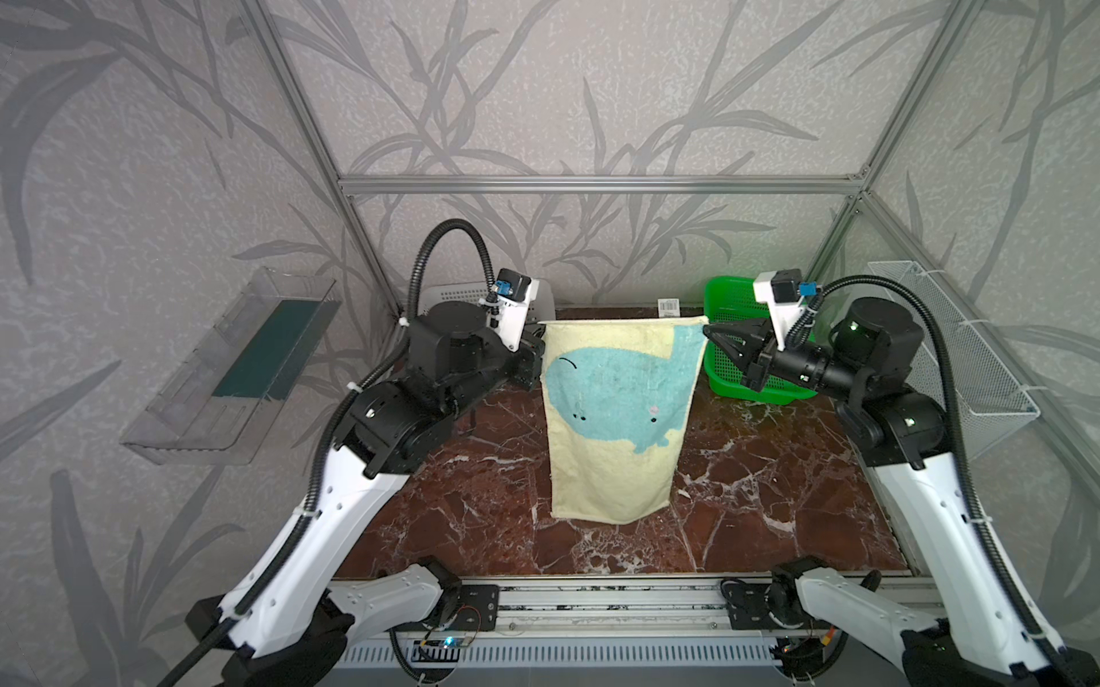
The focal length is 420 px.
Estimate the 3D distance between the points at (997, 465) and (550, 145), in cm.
100.3
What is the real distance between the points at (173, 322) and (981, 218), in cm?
127.8
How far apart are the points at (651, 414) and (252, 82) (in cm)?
89.5
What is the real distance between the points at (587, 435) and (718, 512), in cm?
37.3
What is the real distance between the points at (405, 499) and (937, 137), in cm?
127.1
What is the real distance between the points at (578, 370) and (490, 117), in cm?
59.5
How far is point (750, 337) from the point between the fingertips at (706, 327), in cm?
7.2
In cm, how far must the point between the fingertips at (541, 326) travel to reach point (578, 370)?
9.1
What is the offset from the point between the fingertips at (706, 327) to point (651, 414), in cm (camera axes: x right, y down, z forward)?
-6.7, 13.3, 6.5
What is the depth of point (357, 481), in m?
0.376
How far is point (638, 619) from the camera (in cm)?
74.3
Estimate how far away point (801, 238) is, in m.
1.115
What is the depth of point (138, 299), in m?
0.548
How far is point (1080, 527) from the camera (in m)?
0.577
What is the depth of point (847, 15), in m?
0.743
